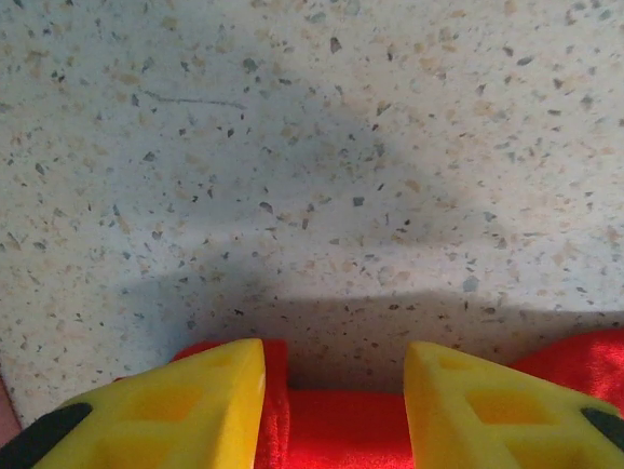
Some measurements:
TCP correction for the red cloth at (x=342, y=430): 0.00 meters right / 0.02 meters down
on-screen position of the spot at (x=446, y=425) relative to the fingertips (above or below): below
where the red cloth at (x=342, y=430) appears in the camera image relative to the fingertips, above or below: below
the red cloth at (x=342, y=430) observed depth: 0.10 meters
